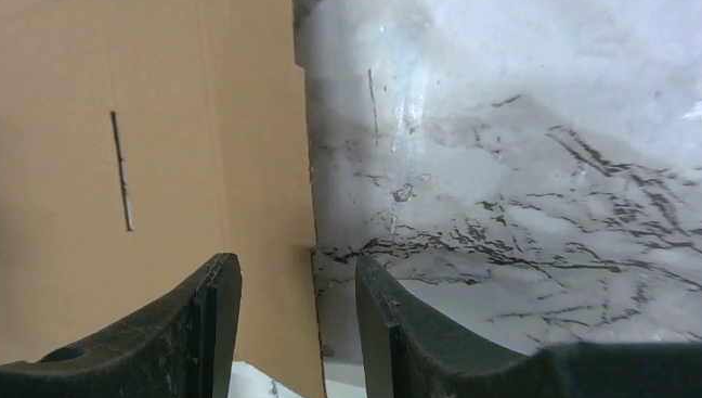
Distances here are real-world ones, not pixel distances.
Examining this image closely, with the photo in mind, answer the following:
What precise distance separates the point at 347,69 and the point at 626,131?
0.089m

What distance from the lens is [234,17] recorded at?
0.602 feet

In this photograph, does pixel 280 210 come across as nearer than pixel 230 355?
No

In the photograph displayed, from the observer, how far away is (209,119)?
0.200 meters

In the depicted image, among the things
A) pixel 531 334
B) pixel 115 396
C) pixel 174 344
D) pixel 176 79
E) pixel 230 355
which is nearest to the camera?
pixel 115 396

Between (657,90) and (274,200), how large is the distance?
0.419ft

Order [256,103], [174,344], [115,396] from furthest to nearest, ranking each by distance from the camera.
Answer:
[256,103], [174,344], [115,396]

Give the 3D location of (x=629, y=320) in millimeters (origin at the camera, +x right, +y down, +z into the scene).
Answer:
(81, 35, 142)

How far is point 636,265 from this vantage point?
0.140 meters

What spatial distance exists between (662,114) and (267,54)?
0.128m

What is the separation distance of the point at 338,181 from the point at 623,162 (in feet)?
0.296

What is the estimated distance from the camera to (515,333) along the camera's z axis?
15.6 centimetres

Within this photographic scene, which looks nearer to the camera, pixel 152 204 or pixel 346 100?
pixel 346 100

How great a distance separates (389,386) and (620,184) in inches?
3.80

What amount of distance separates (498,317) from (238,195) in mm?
111

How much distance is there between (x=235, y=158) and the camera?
19.5cm

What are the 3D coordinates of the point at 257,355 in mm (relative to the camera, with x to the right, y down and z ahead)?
(-41, 68, 201)

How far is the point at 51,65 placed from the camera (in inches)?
9.57

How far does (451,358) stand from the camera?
0.070m

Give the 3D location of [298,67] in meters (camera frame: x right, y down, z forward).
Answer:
(-0.019, -0.047, 0.169)

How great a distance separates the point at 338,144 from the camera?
0.175m

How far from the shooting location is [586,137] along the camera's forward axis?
141mm

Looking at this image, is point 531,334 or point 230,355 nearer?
point 230,355
